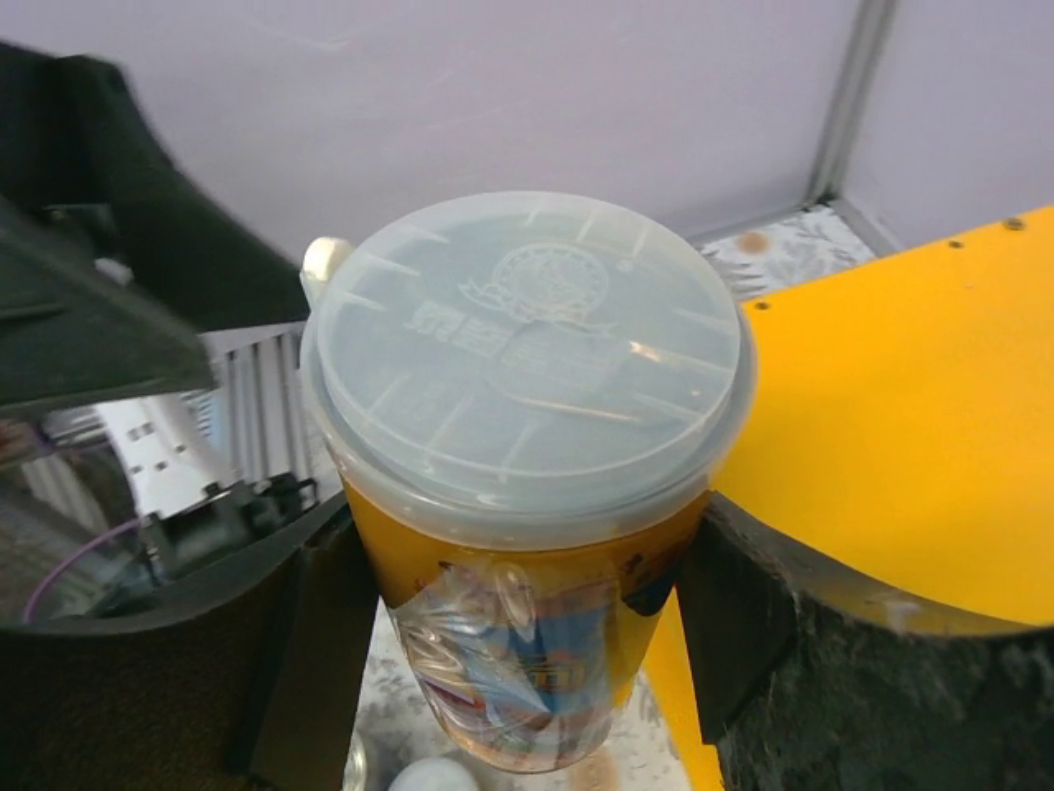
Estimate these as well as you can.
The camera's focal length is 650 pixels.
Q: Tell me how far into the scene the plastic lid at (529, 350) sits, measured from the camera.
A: 0.086 m
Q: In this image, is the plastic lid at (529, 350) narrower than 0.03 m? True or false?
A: false
